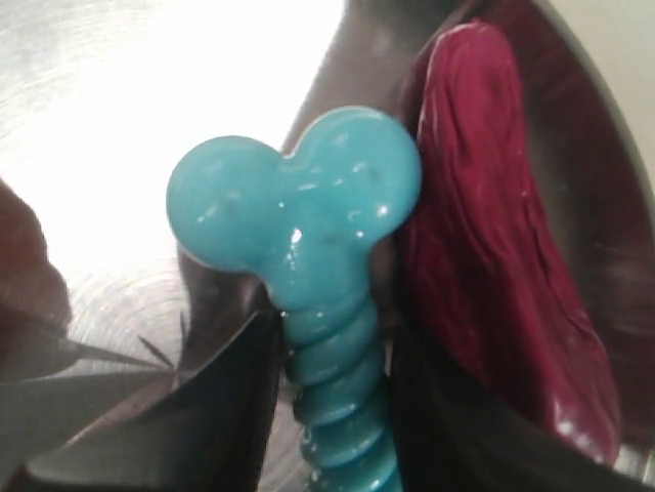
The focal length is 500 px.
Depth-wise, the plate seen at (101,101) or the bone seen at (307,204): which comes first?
The bone
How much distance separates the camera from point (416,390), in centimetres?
Approximately 9.2 centimetres
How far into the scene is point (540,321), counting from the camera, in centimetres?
Approximately 10.9 centimetres
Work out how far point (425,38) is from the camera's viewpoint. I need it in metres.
Approximately 0.130 metres
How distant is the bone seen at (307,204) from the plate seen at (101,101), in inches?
Approximately 2.4 inches
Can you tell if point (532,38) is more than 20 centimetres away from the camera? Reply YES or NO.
NO
